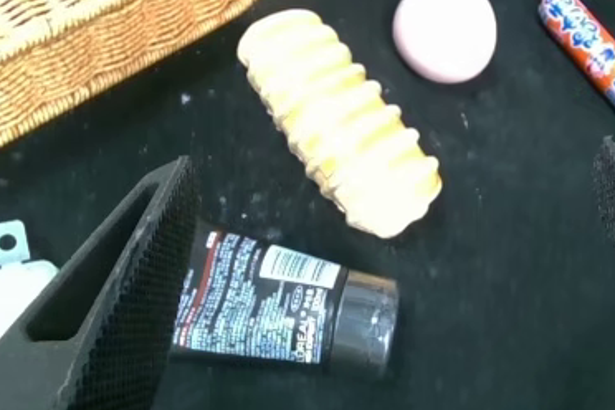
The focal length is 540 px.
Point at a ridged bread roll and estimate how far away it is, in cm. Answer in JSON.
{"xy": [352, 143], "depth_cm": 28.6}
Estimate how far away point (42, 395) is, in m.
0.064
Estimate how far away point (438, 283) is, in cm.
30.6
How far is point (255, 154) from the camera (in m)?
0.308
